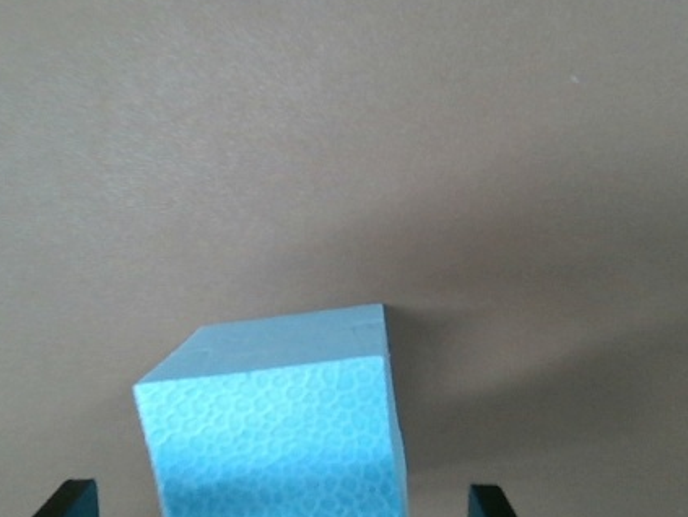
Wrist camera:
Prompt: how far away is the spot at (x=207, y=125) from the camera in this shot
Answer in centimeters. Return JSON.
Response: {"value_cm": 20}

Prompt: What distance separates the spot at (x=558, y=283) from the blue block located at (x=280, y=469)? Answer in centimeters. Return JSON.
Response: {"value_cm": 11}

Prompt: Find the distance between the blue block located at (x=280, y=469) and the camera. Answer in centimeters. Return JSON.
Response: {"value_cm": 14}

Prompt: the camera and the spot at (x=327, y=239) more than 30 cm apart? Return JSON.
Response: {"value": false}

